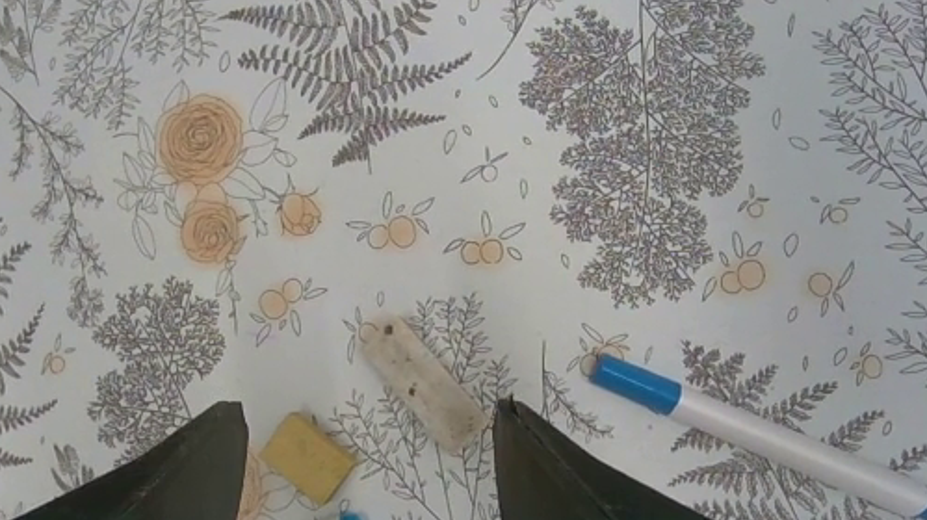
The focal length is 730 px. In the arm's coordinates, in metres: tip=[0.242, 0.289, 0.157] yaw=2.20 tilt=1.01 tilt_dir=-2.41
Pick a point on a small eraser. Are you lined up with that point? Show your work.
Small eraser: at (413, 372)
Where the gripper would land, going straight down: (429, 417)
Error right in the picture ~ -0.006 m
Error up in the picture ~ 0.017 m
Picture right, in the arm's axes = (cos(yaw), sin(yaw)) = (cos(2.20), sin(2.20)) = (-0.589, 0.808)
Picture up, in the arm's axes = (-sin(yaw), cos(yaw)) = (-0.808, -0.589)
Move = error right * picture right + error up * picture up = -0.006 * (-0.589, 0.808) + 0.017 * (-0.808, -0.589) = (-0.010, -0.015) m
Target = tip + move = (0.242, 0.289) + (-0.010, -0.015) = (0.232, 0.274) m
Distance to move = sqrt((-0.010)**2 + (-0.015)**2) = 0.018 m
Lined up (within 0.02 m)? 0.018 < 0.02, so yes
